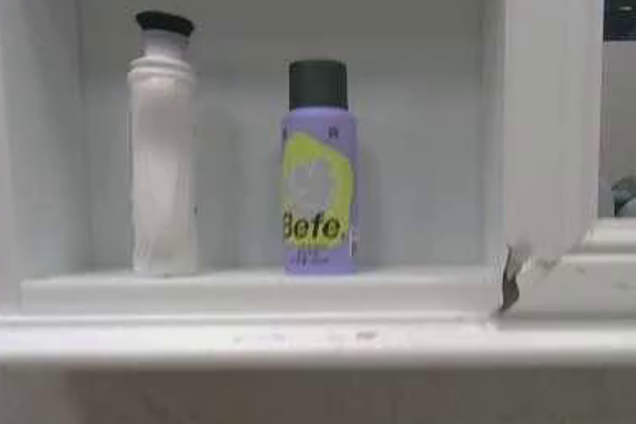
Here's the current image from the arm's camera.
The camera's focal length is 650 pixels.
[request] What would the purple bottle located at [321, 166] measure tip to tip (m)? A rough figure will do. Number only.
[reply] 0.12
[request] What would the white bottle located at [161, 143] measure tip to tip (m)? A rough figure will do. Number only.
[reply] 0.15
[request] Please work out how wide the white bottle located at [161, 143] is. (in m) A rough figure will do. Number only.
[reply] 0.04
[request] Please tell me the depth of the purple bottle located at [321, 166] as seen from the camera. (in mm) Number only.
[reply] 365
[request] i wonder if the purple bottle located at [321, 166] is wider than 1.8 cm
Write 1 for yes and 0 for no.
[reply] 1
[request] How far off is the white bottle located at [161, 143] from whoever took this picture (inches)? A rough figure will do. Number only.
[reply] 14
